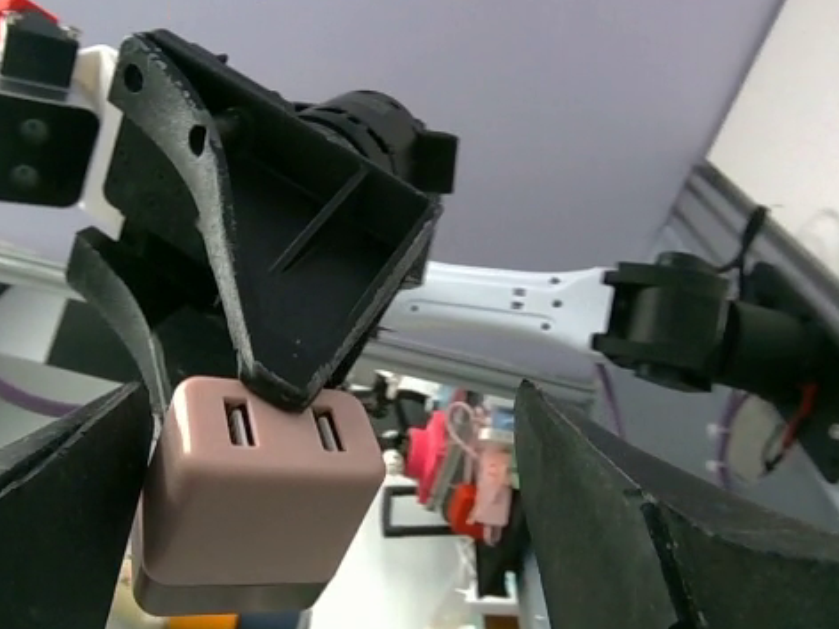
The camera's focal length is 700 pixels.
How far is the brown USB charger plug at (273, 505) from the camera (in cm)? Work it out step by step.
Real size ≈ 4.0 cm
Edges: (145, 491), (362, 515)
Apparent size = √((362 − 145)² + (515 − 491)²) = 218 px
Distance = focal length × real size / apparent size = 700 × 4.0 / 218 = 12.8 cm
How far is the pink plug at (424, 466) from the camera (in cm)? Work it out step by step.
Real size ≈ 17.9 cm
Edges: (420, 501), (430, 417)
Apparent size = √((430 − 420)² + (501 − 417)²) = 85 px
Distance = focal length × real size / apparent size = 700 × 17.9 / 85 = 147.4 cm
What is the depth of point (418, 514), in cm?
182.1
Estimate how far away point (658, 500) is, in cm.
8.4
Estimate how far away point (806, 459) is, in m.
0.48
